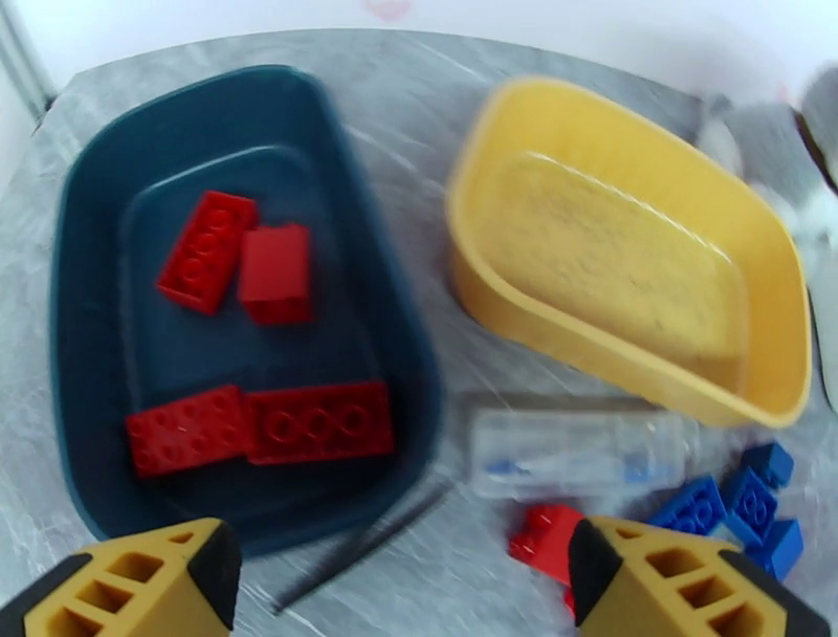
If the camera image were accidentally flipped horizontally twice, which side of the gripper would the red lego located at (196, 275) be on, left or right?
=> Left
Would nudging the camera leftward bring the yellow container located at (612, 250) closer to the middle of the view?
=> No
